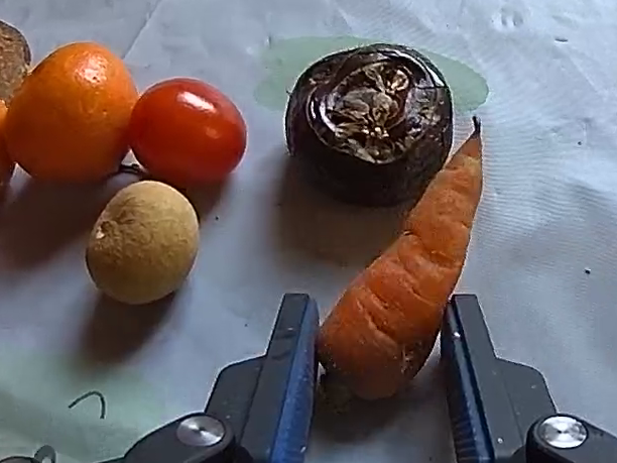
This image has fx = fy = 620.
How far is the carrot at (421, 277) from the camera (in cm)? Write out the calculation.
True span ~ 4.7 cm
Endpoints: (340, 387), (479, 201)
Span in the image = sqrt((479 - 340)**2 + (387 - 201)**2) = 232 px
Depth = focal length * true span / span in the image = 620 * 4.7 / 232 = 12.6 cm
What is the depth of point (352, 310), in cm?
11.3
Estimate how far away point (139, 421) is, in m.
0.117
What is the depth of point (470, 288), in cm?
13.4
